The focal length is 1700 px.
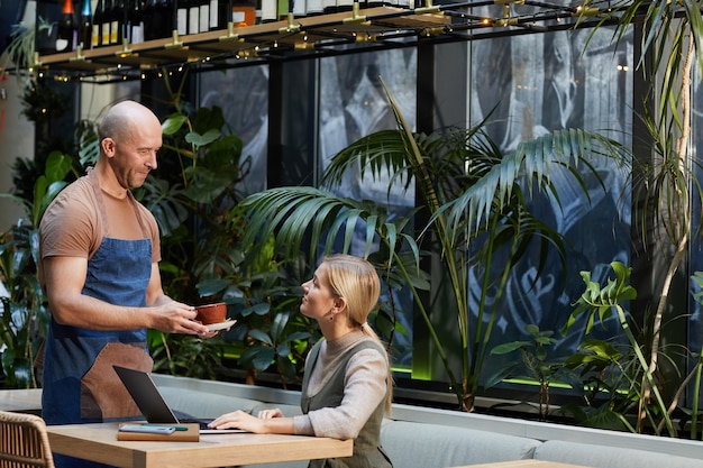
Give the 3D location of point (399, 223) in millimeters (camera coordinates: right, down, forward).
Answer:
(185, -39, 6579)

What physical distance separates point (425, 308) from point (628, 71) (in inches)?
54.6

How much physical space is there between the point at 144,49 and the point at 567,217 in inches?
86.6

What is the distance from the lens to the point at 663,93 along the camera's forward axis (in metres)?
5.31

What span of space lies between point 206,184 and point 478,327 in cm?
193

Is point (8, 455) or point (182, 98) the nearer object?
point (8, 455)

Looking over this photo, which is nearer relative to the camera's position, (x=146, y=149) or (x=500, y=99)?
(x=146, y=149)

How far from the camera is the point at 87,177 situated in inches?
195

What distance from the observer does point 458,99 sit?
7369 millimetres

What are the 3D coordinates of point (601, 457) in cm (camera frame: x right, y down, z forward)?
(77, 69, 524)

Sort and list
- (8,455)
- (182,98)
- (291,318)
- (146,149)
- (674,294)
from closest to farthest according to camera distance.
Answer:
(8,455) → (146,149) → (674,294) → (291,318) → (182,98)

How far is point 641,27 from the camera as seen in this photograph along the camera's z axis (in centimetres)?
634

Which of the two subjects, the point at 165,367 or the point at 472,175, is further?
the point at 165,367

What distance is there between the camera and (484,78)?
24.1 ft

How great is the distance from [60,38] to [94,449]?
537 centimetres

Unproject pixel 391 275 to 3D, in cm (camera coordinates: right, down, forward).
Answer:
(16, 16, 670)

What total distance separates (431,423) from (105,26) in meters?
3.20

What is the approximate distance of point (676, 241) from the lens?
5.71 m

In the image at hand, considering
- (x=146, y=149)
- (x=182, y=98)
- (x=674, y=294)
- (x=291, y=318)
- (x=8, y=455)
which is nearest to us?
(x=8, y=455)

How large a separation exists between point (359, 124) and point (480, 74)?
903 millimetres

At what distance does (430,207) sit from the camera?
651 centimetres

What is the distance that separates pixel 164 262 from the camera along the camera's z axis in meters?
8.43

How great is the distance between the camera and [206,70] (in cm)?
866
